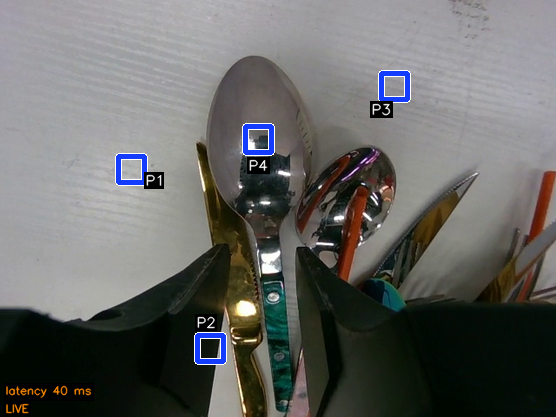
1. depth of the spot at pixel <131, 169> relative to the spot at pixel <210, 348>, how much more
3.6 centimeters
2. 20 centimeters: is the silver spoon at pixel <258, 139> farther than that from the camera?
no
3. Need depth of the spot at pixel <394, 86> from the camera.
13.6 centimeters
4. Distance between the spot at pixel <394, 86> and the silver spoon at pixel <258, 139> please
6.0 centimeters
